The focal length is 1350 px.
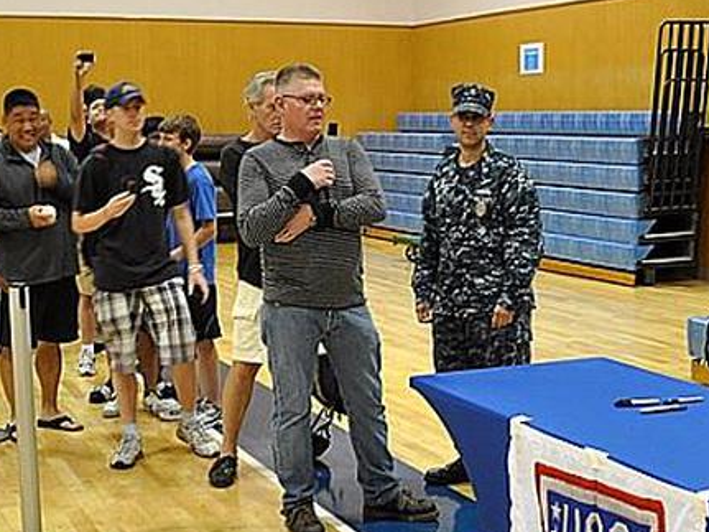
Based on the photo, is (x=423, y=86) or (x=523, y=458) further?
(x=423, y=86)

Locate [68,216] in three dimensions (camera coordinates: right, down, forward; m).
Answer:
(-1.33, -0.23, 6.33)

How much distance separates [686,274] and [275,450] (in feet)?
27.8

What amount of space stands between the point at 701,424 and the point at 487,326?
1.87 metres

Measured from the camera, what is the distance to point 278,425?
4.85 metres

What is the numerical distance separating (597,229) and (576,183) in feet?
2.07

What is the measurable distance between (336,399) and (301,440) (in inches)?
26.3

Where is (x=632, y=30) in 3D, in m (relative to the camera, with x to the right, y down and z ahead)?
(2.84, -2.41, 13.76)

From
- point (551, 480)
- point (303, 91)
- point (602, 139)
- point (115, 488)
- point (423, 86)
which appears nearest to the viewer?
point (551, 480)

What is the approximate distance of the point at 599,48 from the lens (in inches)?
563

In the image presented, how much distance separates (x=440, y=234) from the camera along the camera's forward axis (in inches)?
209

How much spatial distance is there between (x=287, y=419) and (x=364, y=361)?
0.35 m

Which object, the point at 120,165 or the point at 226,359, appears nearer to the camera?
the point at 120,165

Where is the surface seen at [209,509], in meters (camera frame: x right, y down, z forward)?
(-0.57, 0.96, 5.36)

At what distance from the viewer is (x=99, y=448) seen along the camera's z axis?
6.38 m

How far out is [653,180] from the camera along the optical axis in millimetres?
12294

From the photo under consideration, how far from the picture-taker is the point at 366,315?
4.91 m

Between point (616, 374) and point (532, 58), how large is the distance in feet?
38.9

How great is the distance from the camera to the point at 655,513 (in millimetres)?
2958

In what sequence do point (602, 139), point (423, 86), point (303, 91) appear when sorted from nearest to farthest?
point (303, 91), point (602, 139), point (423, 86)

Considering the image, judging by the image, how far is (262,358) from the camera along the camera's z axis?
546cm

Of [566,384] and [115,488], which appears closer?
[566,384]

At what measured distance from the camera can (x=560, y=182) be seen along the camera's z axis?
1339 cm
